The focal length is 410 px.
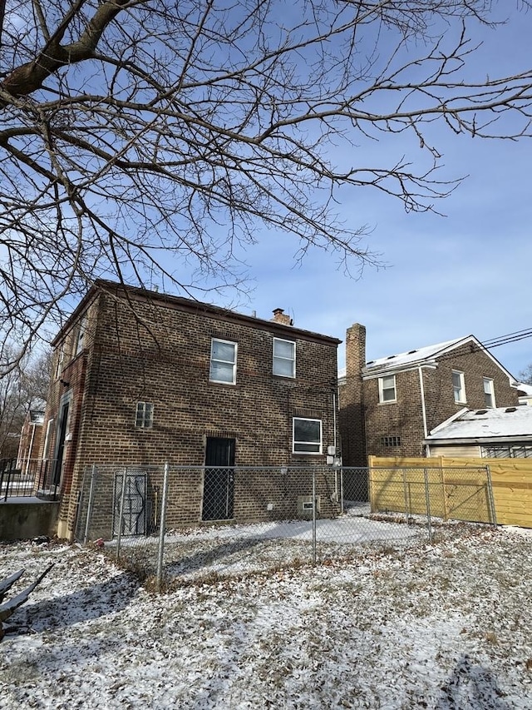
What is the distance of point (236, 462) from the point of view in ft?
41.5

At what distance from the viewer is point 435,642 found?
4.55 m

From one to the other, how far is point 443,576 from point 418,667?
3476mm

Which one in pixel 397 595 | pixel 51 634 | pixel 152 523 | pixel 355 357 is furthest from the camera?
pixel 355 357

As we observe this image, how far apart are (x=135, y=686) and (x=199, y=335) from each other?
9.72 meters

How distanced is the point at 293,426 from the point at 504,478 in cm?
657

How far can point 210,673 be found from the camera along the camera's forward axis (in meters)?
3.82

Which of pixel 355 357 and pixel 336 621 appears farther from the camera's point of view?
pixel 355 357

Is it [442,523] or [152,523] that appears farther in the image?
[442,523]

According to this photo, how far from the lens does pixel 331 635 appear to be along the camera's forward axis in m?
4.66

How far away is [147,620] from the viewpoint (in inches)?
197

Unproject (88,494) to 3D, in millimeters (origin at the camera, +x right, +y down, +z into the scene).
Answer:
(-4289, 3375, 10000)

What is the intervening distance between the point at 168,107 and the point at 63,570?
7.54m

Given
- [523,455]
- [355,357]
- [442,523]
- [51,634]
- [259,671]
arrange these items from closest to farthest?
[259,671]
[51,634]
[442,523]
[523,455]
[355,357]

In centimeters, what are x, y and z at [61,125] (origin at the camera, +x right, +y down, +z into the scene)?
(-215, -242, 437)

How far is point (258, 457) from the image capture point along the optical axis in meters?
13.1

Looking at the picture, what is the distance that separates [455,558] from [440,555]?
31 centimetres

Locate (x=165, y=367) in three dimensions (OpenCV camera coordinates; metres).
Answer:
(-2.85, 0.35, 11.77)

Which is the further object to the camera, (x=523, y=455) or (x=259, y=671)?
(x=523, y=455)

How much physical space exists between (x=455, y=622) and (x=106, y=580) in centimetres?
515

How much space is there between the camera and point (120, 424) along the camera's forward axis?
10812 mm

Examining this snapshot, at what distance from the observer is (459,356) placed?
2028 cm

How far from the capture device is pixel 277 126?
366 centimetres
